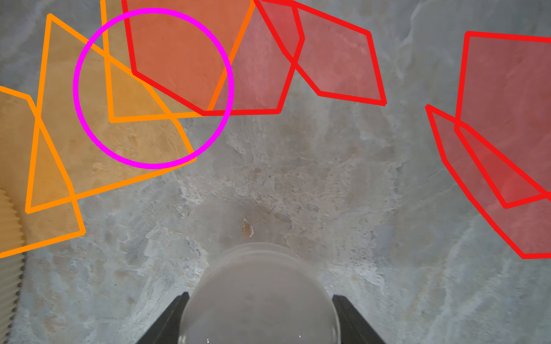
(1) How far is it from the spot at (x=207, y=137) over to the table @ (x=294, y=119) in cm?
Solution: roughly 5.7 cm
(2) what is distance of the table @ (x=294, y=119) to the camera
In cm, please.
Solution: roughly 13.6 cm
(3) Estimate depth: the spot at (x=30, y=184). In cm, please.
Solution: roughly 12.3 cm
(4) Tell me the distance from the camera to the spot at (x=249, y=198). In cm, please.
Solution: roughly 13.1 cm
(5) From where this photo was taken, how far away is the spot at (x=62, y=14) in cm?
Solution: roughly 13.0 cm
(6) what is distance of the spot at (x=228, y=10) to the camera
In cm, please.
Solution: roughly 13.7 cm
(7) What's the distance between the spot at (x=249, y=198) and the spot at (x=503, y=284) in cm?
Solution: roughly 16.9 cm
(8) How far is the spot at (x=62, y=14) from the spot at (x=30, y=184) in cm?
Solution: roughly 10.5 cm
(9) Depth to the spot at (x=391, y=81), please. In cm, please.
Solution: roughly 14.0 cm
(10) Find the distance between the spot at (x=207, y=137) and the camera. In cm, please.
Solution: roughly 13.2 cm
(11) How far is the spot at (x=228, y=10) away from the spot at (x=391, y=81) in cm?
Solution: roughly 11.2 cm
